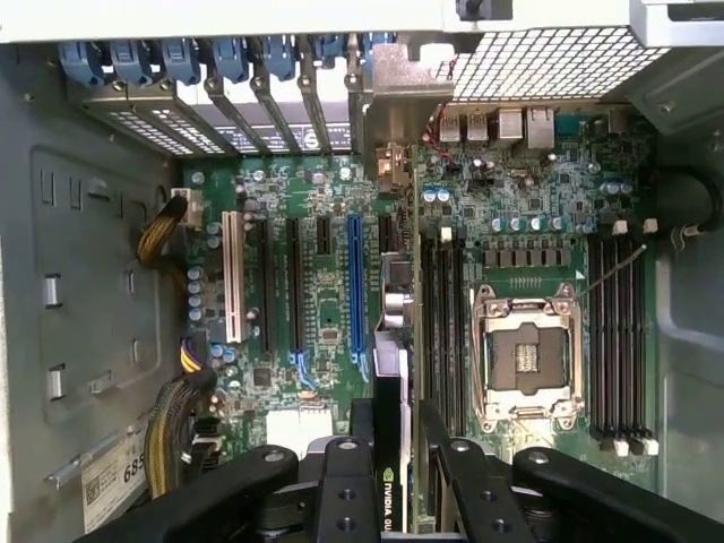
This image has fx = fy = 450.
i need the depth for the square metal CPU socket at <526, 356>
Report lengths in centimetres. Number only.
30.4
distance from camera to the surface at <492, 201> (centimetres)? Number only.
30.2
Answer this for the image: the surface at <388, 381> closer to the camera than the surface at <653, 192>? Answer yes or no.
yes
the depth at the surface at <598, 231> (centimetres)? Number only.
30.1
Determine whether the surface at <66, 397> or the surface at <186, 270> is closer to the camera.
surface at <66, 397>
